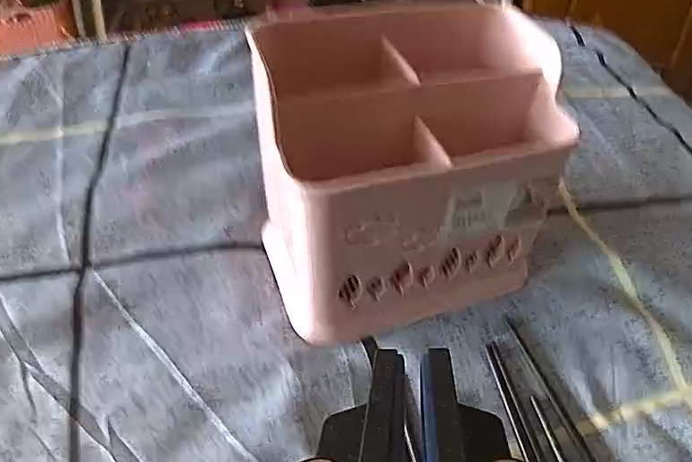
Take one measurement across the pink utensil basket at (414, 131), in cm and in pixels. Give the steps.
Actual span ≈ 17.3 cm
Opposite edges: (406, 1), (431, 314)
Apparent span = √((431 − 406)² + (314 − 1)²) = 314 px
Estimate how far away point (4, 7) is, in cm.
91.5
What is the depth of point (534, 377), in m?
0.286
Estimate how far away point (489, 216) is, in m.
0.275
